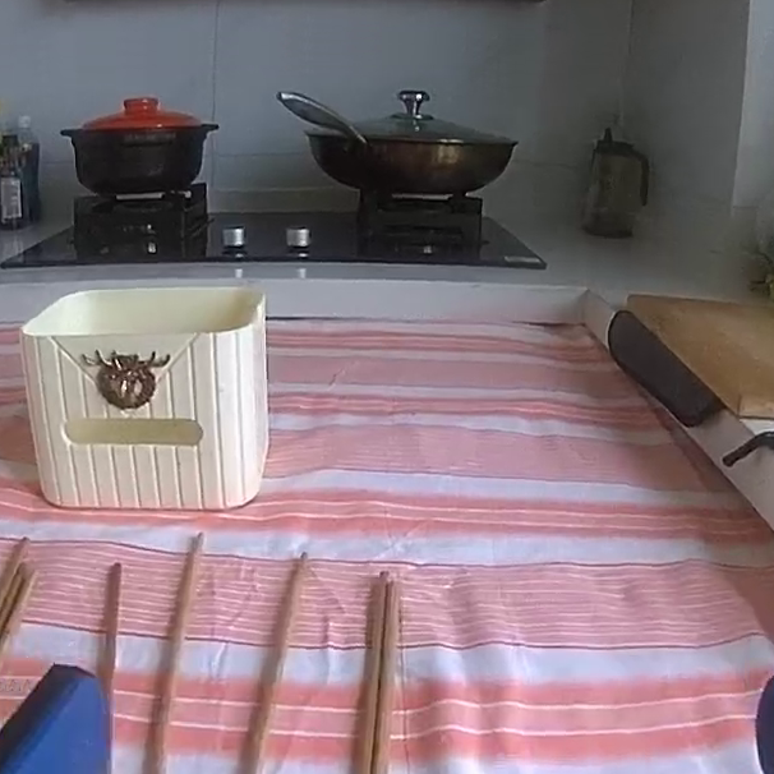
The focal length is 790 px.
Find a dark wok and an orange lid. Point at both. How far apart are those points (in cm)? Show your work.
Dark wok: at (411, 151), depth ≈ 102.7 cm
Orange lid: at (141, 110), depth ≈ 106.2 cm
Offset across the image ≈ 42.6 cm
Depth offset = 106.2 − 102.7 = 3.5 cm
Straight-line distance = √(offset across the image² + depth offset²) = √(42.6² + 3.5²) = 42.7 cm
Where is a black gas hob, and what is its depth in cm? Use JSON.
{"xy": [141, 225], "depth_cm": 109.3}
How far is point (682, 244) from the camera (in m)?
1.18
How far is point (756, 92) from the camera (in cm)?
94.1
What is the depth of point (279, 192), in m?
1.41
